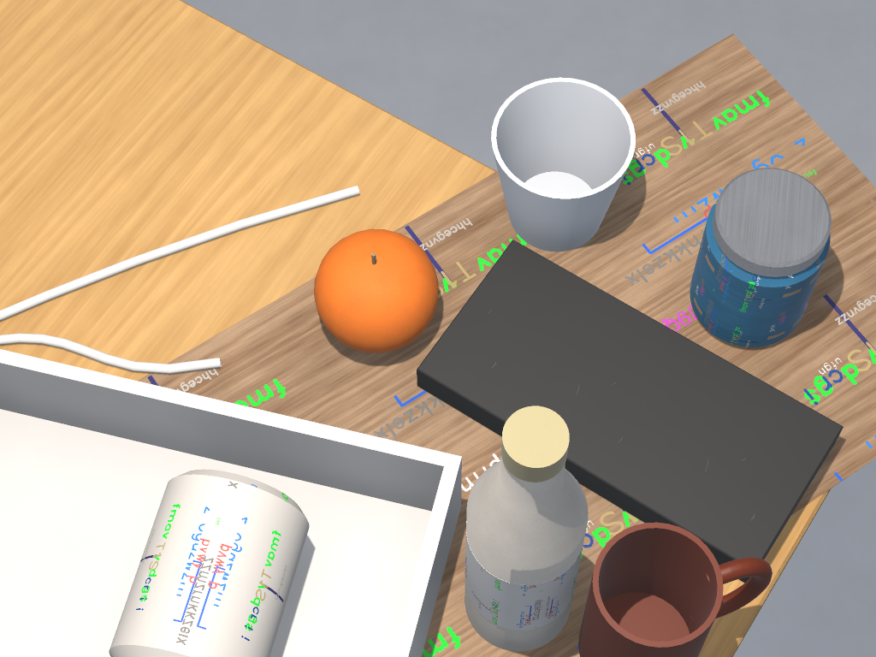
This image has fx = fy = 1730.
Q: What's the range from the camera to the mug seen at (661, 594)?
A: 962 millimeters
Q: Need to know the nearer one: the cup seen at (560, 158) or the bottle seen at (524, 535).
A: the bottle
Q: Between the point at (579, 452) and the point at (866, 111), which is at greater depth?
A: the point at (866, 111)
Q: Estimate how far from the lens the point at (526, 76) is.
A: 2203 millimeters
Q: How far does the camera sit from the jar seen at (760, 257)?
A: 956 millimeters
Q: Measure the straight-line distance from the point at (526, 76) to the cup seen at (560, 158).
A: 1138 millimeters
